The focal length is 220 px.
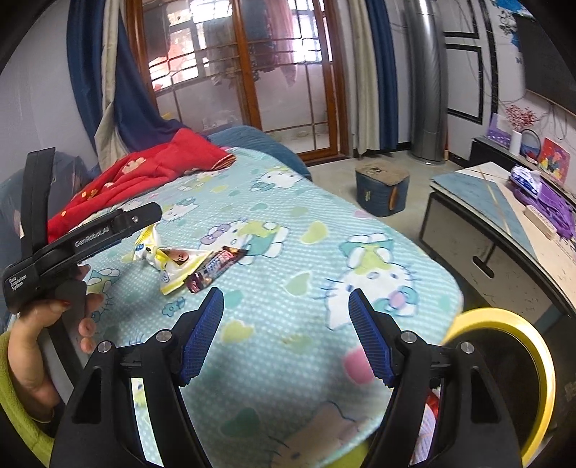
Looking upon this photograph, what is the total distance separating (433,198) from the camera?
64.6 cm

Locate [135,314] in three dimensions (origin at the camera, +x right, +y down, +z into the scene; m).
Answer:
(-0.171, 0.088, 0.197)

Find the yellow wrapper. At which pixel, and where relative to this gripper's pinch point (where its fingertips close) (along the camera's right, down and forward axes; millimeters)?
(169, 261), offset (-134, -9, 98)

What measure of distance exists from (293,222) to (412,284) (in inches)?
6.71

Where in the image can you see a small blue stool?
(381, 190)

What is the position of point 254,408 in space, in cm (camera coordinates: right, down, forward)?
(-2.2, 12.0, 12.0)

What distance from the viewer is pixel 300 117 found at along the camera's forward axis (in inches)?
71.52

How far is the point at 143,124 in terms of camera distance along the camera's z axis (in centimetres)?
112.2

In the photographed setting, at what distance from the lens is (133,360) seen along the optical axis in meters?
0.061

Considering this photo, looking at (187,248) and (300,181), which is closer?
(187,248)

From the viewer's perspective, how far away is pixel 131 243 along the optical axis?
31.5 cm

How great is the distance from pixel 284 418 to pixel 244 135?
1272mm

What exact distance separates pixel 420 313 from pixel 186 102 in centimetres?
191.5

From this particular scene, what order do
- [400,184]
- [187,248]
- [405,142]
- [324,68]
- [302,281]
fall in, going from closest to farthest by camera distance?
[302,281]
[187,248]
[400,184]
[324,68]
[405,142]

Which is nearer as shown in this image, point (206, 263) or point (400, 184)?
point (206, 263)

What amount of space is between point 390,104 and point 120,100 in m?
2.142

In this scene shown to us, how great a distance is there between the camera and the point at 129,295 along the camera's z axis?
22.3 centimetres

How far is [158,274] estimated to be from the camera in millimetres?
244

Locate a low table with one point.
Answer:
[504,230]

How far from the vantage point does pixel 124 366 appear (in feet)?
0.186

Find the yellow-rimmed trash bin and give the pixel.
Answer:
(532, 388)
